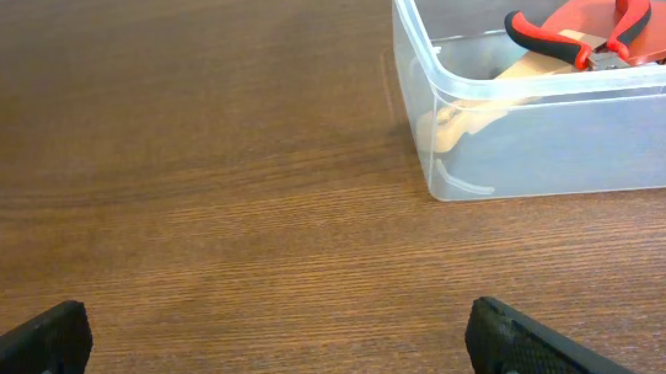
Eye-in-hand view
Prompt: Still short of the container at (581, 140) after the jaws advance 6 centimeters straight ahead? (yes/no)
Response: Yes

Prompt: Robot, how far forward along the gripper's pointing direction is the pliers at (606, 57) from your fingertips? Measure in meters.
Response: About 0.166 meters

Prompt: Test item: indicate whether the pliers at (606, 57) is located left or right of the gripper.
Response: Right

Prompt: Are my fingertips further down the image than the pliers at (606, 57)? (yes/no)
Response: Yes

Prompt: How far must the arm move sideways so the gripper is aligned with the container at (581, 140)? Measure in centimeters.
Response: Right 14.1 centimeters

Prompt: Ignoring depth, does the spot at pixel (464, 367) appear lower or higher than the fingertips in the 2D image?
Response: Lower

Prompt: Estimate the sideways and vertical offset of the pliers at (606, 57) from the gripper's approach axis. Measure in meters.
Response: Right 0.188 meters, up 0.035 meters

